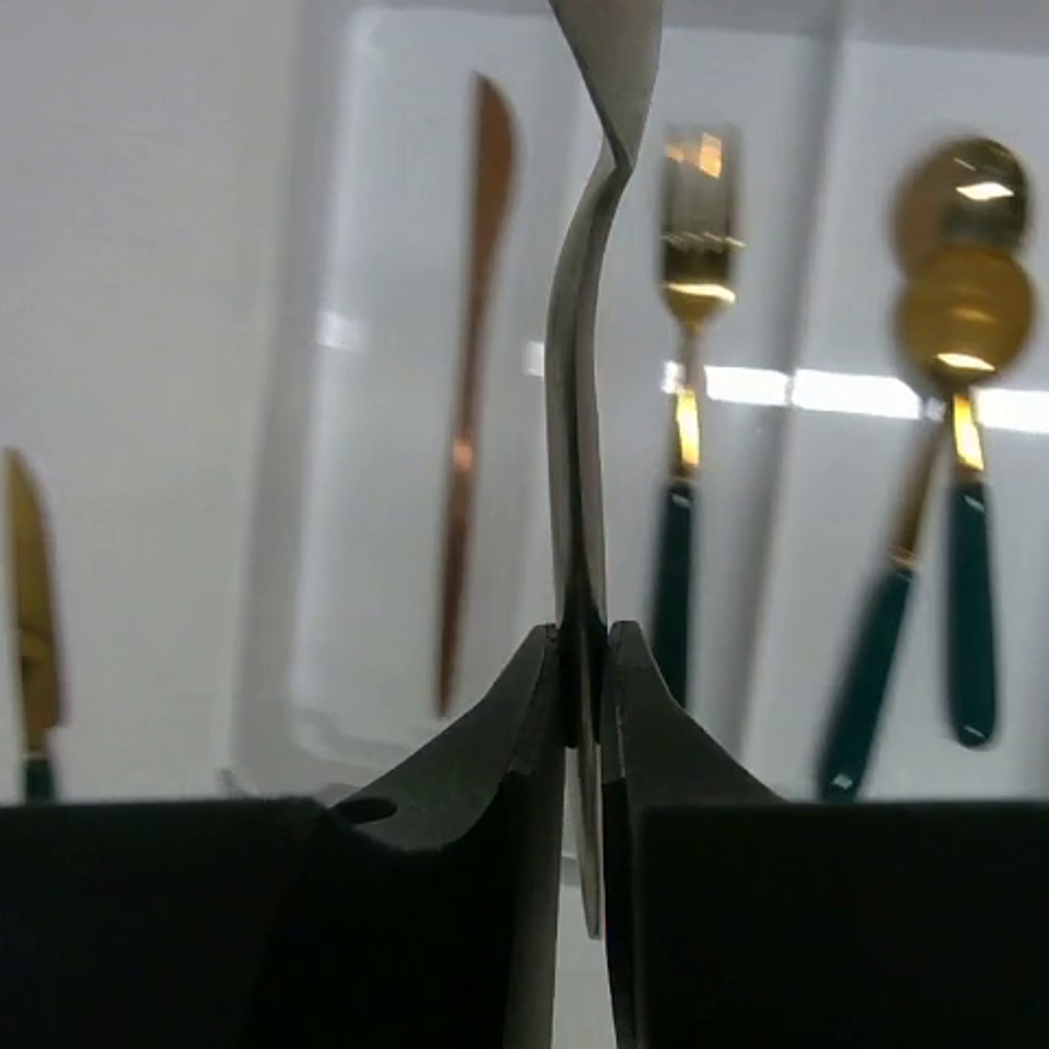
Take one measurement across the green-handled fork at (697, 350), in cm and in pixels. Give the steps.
True size ≈ 16.0 cm
Endpoints: (691, 635), (702, 130)
Size in pixels = sqrt((702 - 691)^2 + (635 - 130)^2) = 505 px
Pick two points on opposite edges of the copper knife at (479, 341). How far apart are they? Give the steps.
True size ≈ 18.9 cm
Endpoints: (457, 657), (497, 86)
Size in pixels = sqrt((497 - 457)^2 + (657 - 86)^2) = 572 px
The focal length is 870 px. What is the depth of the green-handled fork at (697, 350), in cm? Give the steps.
Distance from the camera = focal length * true size / size in pixels = 870 * 16.0 / 505 = 27.6 cm
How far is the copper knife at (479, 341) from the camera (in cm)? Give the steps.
Distance from the camera = focal length * true size / size in pixels = 870 * 18.9 / 572 = 28.7 cm
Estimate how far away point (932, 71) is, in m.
0.259
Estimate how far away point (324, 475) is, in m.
0.298
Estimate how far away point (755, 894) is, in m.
0.032
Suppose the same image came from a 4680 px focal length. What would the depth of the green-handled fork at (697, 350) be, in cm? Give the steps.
Distance from the camera = focal length * true size / size in pixels = 4680 * 16.0 / 505 = 148.3 cm
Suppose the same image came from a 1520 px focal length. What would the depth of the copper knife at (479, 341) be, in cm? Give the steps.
Distance from the camera = focal length * true size / size in pixels = 1520 * 18.9 / 572 = 50.2 cm
